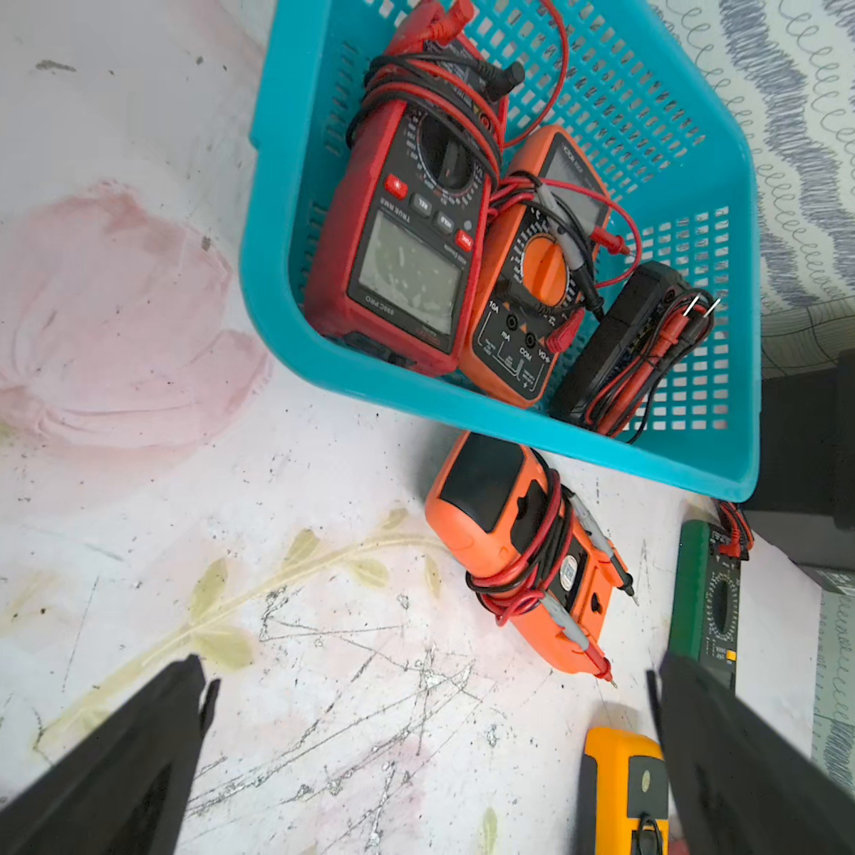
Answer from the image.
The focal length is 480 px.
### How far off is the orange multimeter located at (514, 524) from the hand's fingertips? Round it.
18cm.

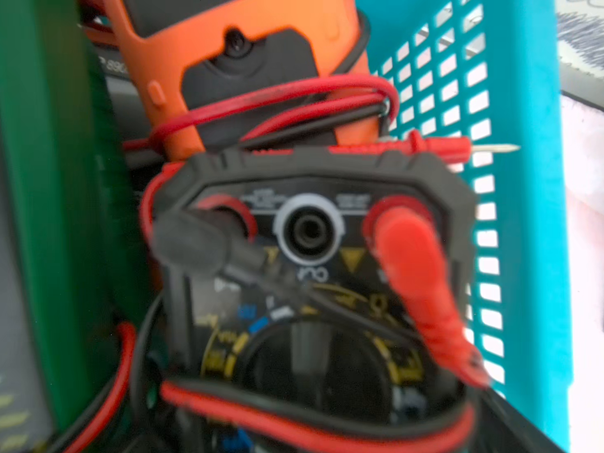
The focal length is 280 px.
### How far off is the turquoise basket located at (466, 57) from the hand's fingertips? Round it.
14cm.

